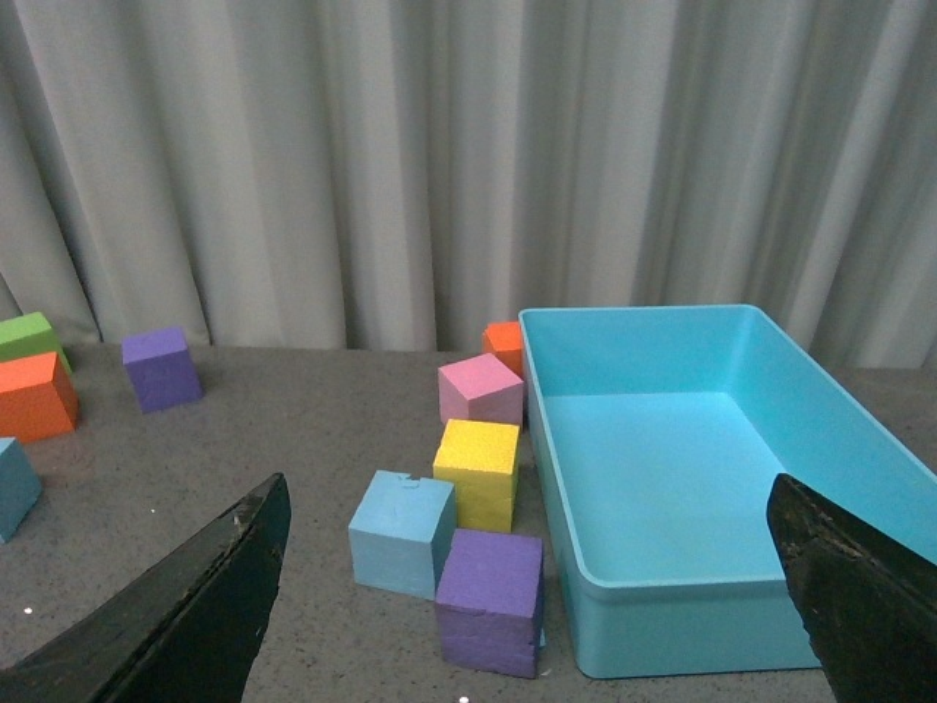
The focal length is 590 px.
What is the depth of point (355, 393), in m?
0.629
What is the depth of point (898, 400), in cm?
62.1
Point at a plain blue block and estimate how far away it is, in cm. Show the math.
Pixel: (403, 532)
Opposite edges: (388, 591), (413, 478)
Size in the image = sqrt((413 - 388)^2 + (591 - 478)^2) = 116 px
Physical size: about 8.0 cm
Depth = focal length * physical size / size in the image = 590 * 8.0 / 116 = 40.7 cm
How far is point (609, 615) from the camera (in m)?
0.313
